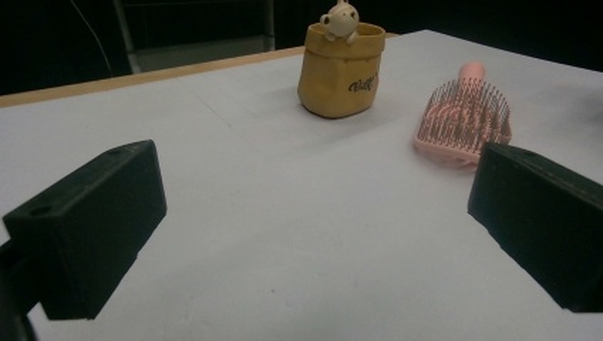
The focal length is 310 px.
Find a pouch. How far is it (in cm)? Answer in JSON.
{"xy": [339, 68], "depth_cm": 28.4}
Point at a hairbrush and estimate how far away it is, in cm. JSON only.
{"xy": [464, 117], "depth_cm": 26.6}
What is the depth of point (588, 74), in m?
0.46
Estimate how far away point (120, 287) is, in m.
0.15
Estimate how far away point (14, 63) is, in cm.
123.1
